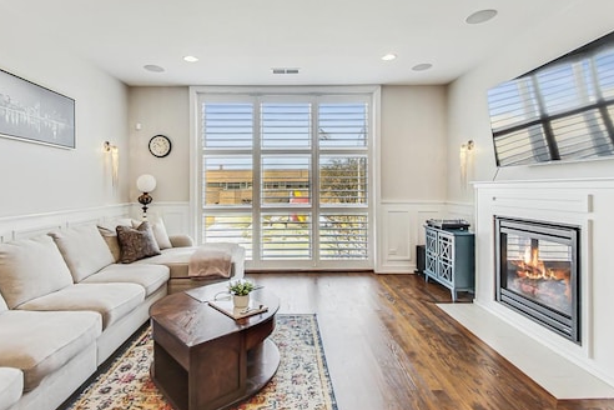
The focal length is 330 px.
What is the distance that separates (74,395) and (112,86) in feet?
11.8

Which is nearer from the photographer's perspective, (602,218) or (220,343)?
(220,343)

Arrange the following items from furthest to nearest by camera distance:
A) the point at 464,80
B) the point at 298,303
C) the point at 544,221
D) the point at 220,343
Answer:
the point at 464,80 → the point at 298,303 → the point at 544,221 → the point at 220,343

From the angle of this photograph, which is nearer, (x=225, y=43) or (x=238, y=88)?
(x=225, y=43)

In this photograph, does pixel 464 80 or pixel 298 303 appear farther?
pixel 464 80

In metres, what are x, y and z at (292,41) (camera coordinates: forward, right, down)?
(3.16, -0.15, -1.62)

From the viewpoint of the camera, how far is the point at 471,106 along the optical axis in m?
4.18

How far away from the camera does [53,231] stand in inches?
110

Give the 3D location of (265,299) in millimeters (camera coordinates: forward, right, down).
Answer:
(2423, -309, 675)

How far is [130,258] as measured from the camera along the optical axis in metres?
3.30

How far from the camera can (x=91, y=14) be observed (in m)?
2.51

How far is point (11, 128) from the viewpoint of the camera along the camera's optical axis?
2.51m

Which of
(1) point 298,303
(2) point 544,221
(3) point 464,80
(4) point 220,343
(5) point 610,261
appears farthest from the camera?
(3) point 464,80

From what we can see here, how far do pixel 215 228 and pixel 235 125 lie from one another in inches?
59.8

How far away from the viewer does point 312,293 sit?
12.9 feet

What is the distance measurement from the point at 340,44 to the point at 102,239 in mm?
3090

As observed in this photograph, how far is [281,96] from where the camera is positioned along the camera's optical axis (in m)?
4.68

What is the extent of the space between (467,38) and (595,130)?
145 centimetres

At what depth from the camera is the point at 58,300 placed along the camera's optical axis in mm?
2163

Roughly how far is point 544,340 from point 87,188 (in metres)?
4.61

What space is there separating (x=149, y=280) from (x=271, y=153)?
2.52 metres

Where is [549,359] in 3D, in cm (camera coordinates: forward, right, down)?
(256, 174, 110)

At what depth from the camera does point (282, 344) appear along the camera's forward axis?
8.76 ft
